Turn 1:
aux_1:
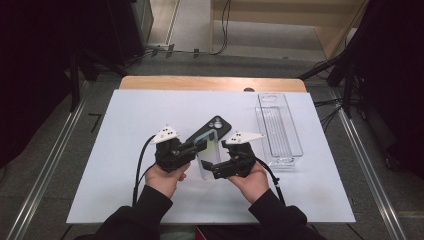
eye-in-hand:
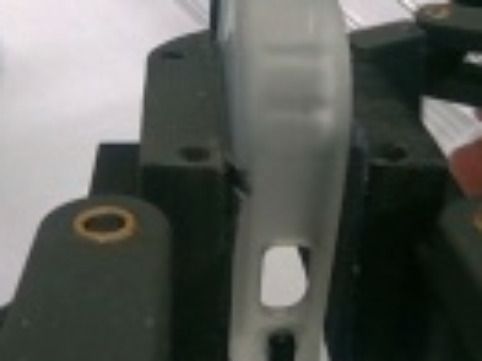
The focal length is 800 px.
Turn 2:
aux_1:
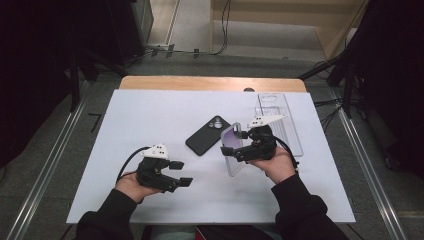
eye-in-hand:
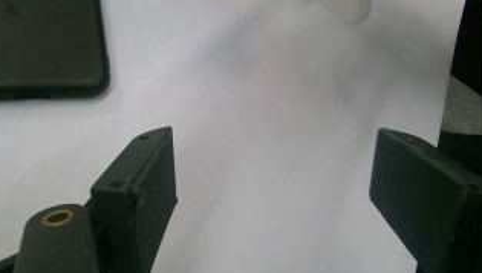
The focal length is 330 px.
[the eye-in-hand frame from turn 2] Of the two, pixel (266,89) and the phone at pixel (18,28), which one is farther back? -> Pixel (266,89)
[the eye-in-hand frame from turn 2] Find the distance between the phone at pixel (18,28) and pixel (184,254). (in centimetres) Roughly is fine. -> Roughly 15 cm
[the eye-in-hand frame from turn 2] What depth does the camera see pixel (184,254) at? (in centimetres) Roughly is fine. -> Roughly 15 cm
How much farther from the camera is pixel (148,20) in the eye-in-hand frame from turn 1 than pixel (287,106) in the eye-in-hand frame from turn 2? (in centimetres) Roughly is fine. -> 12 cm
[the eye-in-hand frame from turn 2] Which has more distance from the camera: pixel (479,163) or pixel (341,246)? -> Pixel (479,163)
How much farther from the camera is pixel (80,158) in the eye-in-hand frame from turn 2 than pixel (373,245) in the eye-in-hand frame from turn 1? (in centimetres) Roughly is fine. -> 8 cm
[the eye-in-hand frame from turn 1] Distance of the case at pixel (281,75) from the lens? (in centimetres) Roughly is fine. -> Roughly 8 cm
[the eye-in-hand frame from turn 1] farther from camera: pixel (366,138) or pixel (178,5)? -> Pixel (178,5)
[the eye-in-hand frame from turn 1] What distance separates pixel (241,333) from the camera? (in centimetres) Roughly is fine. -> Roughly 9 cm
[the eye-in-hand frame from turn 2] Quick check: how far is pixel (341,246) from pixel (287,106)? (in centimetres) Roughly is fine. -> Roughly 10 cm
